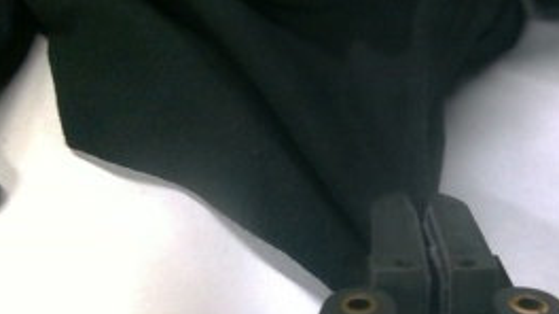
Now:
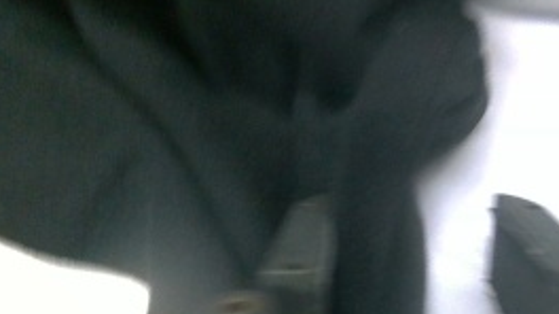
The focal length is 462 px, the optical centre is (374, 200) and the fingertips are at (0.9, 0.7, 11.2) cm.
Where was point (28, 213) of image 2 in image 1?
[112, 133]
